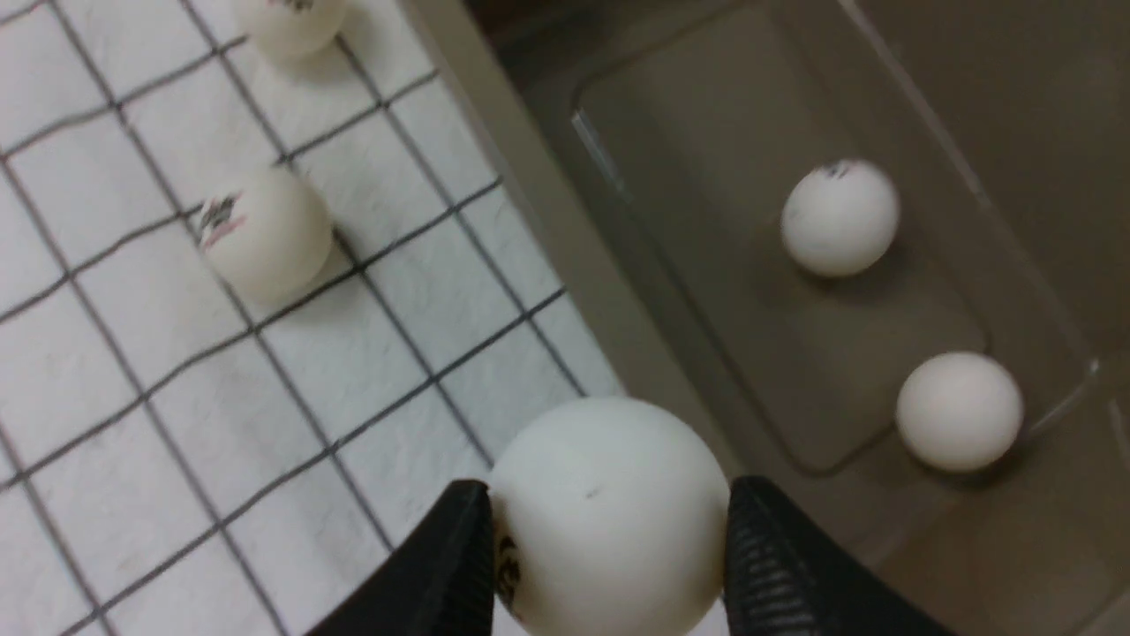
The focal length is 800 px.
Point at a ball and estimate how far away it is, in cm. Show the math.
Location: (841, 206)
Endpoints: (840, 161), (840, 276)
Apparent span = 276 - 161 = 115 px
True span ~ 4.2 cm
Depth = focal length * true span / apparent span = 800 * 4.2 / 115 = 29.2 cm
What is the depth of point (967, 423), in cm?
27.3
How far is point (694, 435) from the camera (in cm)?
12.6
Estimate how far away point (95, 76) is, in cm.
27.7
